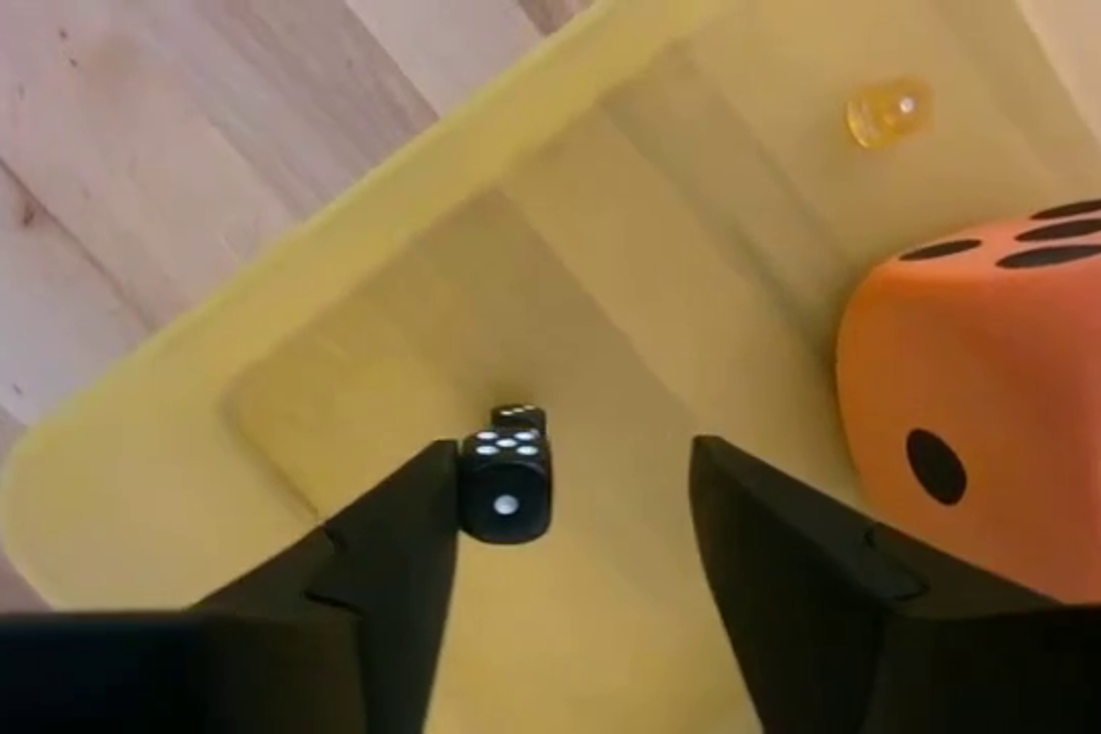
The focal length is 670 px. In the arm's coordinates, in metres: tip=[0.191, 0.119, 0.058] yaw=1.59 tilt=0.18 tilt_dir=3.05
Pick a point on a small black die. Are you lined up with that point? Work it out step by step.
Small black die: at (504, 482)
Where the gripper would land: (562, 383)
Offset right in the image ~ -0.014 m
Offset up in the image ~ 0.003 m
Image right, in the arm's axes = (cos(yaw), sin(yaw)) = (cos(1.59), sin(1.59)) = (-0.019, 1.000)
Image up, in the arm's axes = (-sin(yaw), cos(yaw)) = (-1.000, -0.019)
Move = offset right * image right + offset up * image up = -0.014 * (-0.019, 1.000) + 0.003 * (-1.000, -0.019) = (-0.003, -0.014) m
Target = tip + move = (0.191, 0.119) + (-0.003, -0.014) = (0.188, 0.105) m
Distance to move = sqrt((-0.003)**2 + (-0.014)**2) = 0.014 m
Lined up (within 0.02 m)? 0.014 < 0.02, so yes
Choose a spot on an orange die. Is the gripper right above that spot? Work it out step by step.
Orange die: at (1012, 329)
Where the gripper would land: (562, 383)
Offset right in the image ~ 0.076 m
Offset up in the image ~ 0.023 m
Image right, in the arm's axes = (cos(yaw), sin(yaw)) = (cos(1.59), sin(1.59)) = (-0.019, 1.000)
Image up, in the arm's axes = (-sin(yaw), cos(yaw)) = (-1.000, -0.019)
Move = offset right * image right + offset up * image up = 0.076 * (-0.019, 1.000) + 0.023 * (-1.000, -0.019) = (-0.024, 0.076) m
Target = tip + move = (0.191, 0.119) + (-0.024, 0.076) = (0.167, 0.195) m
Distance to move = sqrt((-0.024)**2 + 0.076**2) = 0.080 m
Lined up (within 0.02 m)? 0.080 >= 0.02, so no
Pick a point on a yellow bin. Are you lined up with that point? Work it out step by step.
Yellow bin: at (596, 257)
Where the gripper would land: (562, 383)
Offset right in the image ~ 0.009 m
Offset up in the image ~ 0.033 m
Image right, in the arm's axes = (cos(yaw), sin(yaw)) = (cos(1.59), sin(1.59)) = (-0.019, 1.000)
Image up, in the arm's axes = (-sin(yaw), cos(yaw)) = (-1.000, -0.019)
Move = offset right * image right + offset up * image up = 0.009 * (-0.019, 1.000) + 0.033 * (-1.000, -0.019) = (-0.033, 0.008) m
Target = tip + move = (0.191, 0.119) + (-0.033, 0.008) = (0.158, 0.127) m
Distance to move = sqrt((-0.033)**2 + 0.008**2) = 0.034 m
Lined up (within 0.02 m)? 0.034 >= 0.02, so no
